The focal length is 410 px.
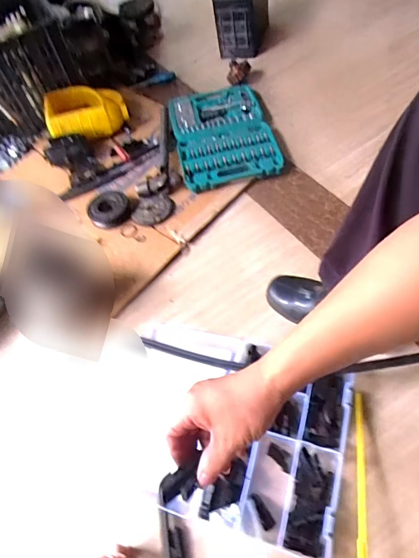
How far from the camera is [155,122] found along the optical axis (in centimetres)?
113.4

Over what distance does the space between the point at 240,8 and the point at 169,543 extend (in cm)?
134.1

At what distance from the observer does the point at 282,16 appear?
1452 millimetres

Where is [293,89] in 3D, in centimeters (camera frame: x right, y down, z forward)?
(25.3, -57.1, 122.2)

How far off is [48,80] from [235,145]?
59.6 centimetres

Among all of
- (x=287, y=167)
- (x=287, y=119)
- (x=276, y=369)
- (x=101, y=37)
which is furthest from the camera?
(x=101, y=37)

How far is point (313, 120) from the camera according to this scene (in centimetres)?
114.4

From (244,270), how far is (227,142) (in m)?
0.39

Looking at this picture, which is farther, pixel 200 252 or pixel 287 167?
pixel 287 167

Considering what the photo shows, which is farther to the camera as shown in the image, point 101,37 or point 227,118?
point 101,37

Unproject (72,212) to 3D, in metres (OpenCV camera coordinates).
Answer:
(-0.354, -0.173, 1.051)

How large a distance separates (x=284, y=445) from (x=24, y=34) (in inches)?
46.74

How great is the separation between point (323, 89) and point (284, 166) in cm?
39.3

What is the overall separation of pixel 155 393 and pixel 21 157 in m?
0.87

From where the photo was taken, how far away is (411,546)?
59.2 cm

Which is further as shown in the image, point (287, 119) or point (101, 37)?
point (101, 37)

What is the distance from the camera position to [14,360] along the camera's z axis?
0.88 metres

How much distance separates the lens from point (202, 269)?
2.964 feet

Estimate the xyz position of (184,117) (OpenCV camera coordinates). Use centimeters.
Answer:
(-7.1, -45.7, 114.5)

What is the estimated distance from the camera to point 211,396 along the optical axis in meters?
0.38

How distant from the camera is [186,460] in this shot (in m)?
0.41

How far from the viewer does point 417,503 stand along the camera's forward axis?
618mm

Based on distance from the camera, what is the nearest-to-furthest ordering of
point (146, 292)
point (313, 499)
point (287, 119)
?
point (313, 499) → point (146, 292) → point (287, 119)
